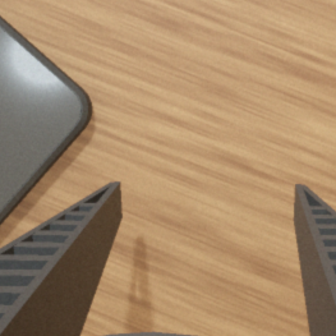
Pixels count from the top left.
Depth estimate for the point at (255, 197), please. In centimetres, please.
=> 18.1 cm
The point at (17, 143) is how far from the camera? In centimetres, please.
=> 18.3 cm
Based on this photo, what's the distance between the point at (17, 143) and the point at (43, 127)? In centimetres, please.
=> 1.1 cm
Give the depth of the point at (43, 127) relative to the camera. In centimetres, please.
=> 18.1 cm
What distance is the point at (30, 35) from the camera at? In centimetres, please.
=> 18.7 cm
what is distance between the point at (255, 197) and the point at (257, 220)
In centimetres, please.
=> 0.8 cm
